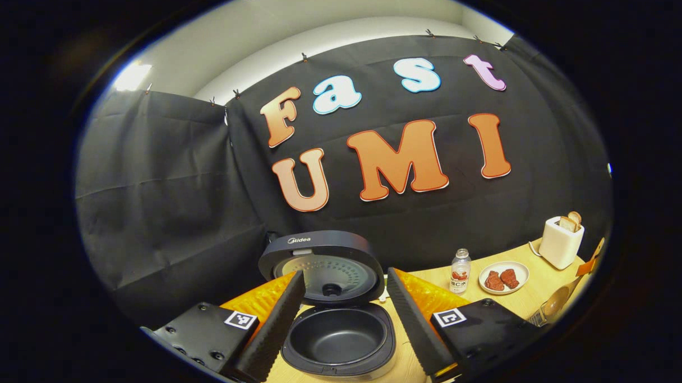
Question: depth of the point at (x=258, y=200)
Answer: Roughly 39.4 inches

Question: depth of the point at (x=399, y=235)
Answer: Roughly 27.9 inches

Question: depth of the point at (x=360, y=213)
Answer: Roughly 29.8 inches

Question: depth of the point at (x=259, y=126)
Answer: Roughly 35.5 inches

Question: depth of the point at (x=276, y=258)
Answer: Roughly 10.4 inches

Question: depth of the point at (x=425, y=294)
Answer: Roughly 3.5 inches

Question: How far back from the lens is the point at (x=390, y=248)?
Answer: Roughly 28.9 inches

